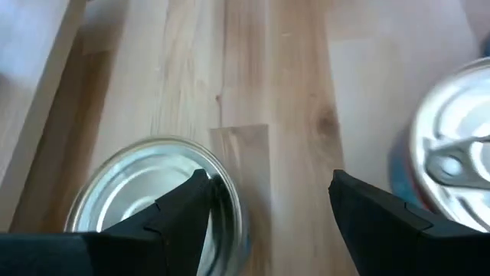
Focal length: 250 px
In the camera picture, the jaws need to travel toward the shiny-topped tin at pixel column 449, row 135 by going up.
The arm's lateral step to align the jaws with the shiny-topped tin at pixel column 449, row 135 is 7.3 cm right.
